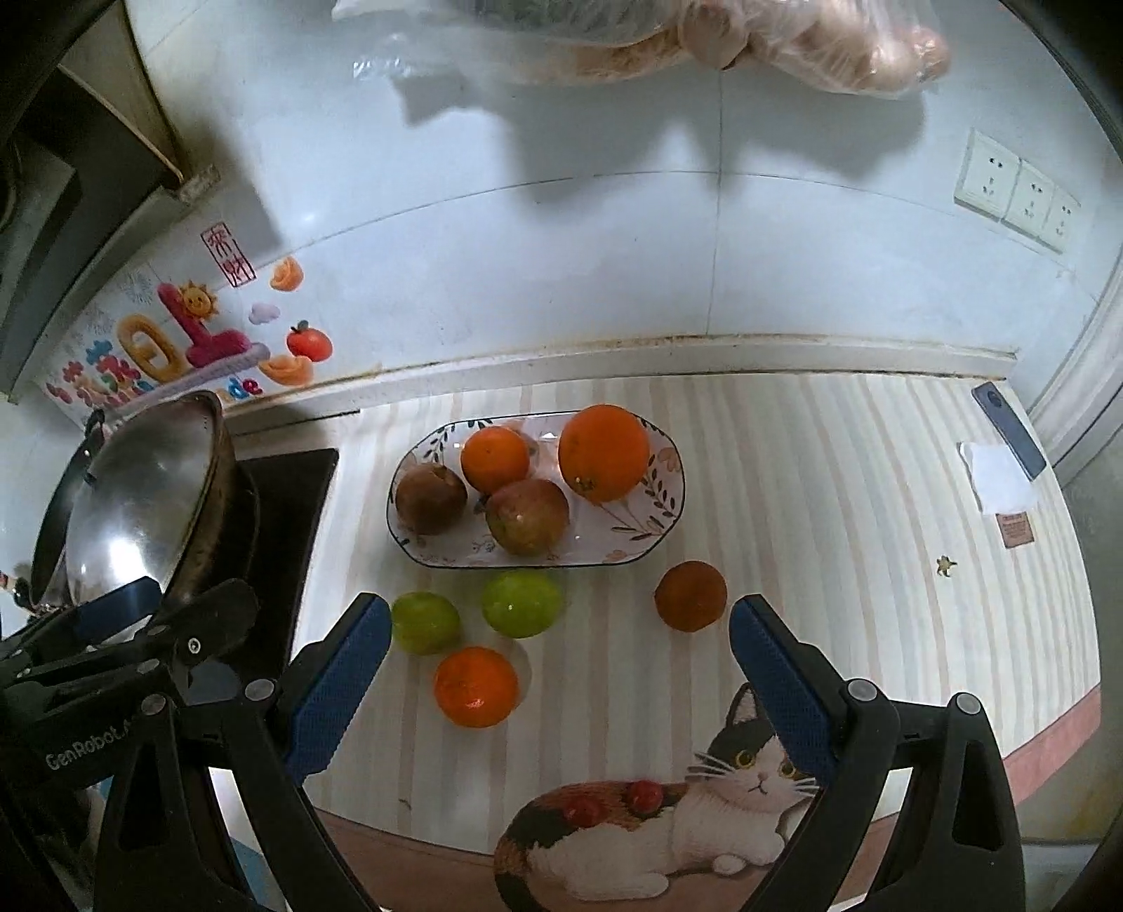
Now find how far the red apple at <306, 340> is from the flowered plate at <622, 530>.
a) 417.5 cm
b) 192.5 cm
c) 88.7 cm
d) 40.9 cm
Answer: d) 40.9 cm
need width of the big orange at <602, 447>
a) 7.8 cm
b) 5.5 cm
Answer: a) 7.8 cm
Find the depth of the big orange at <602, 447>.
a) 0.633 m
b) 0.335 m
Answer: b) 0.335 m
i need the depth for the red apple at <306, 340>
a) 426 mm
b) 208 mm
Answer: a) 426 mm
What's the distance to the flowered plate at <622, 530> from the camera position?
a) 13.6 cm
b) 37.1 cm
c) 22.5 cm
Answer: b) 37.1 cm
